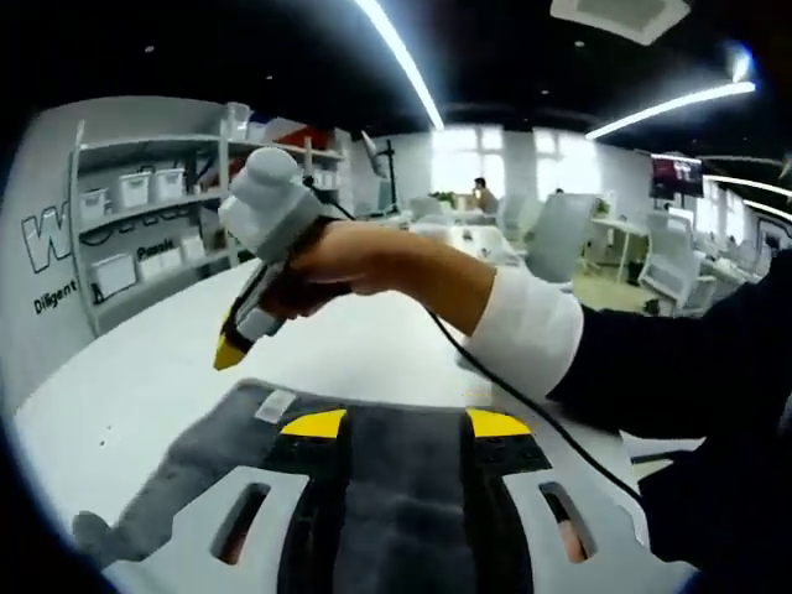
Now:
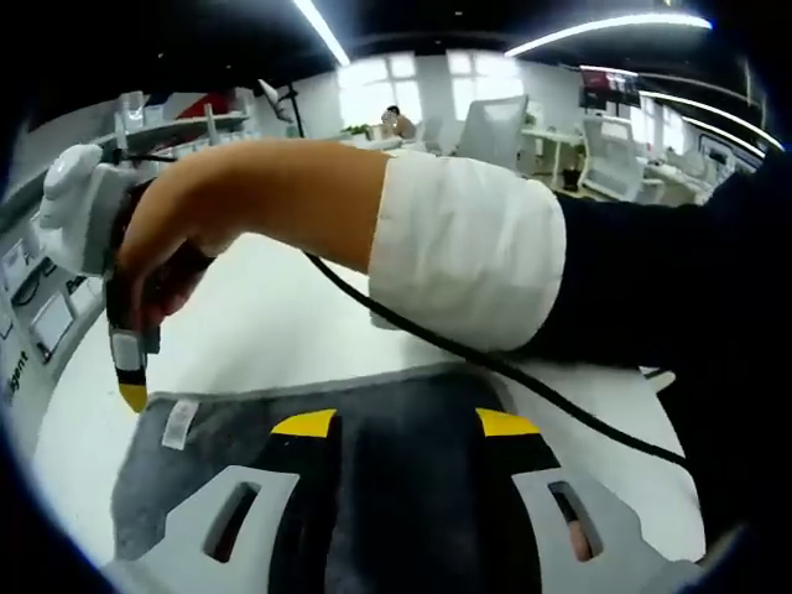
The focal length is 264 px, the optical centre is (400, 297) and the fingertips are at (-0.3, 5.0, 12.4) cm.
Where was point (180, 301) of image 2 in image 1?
[312, 310]
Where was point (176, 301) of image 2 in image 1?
[310, 308]
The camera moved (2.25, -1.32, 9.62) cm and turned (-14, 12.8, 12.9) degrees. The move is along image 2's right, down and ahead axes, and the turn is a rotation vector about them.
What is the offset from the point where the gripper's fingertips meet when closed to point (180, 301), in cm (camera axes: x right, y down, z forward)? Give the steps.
Match in image 1: (312, 310)
Lens distortion: too large to triangulate
Depth ≈ 14.2 cm
Right of the camera ≈ -16.1 cm
Down from the camera ≈ 0.3 cm
From the fingertips = (right, down, depth) − fingertips = (-16.1, 0.3, 14.2) − (-0.3, 5.0, 12.4) = (-15.8, -4.7, 1.8) cm
Between the fingers? no
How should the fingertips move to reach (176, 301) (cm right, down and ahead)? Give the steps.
Match in image 1: (310, 308)
Lens distortion: too large to triangulate
Depth ≈ 13.9 cm
Right of the camera ≈ -16.3 cm
Down from the camera ≈ 0.3 cm
From the fingertips = (right, down, depth) − fingertips = (-16.3, 0.3, 13.9) − (-0.3, 5.0, 12.4) = (-16.0, -4.7, 1.5) cm
Between the fingers? no
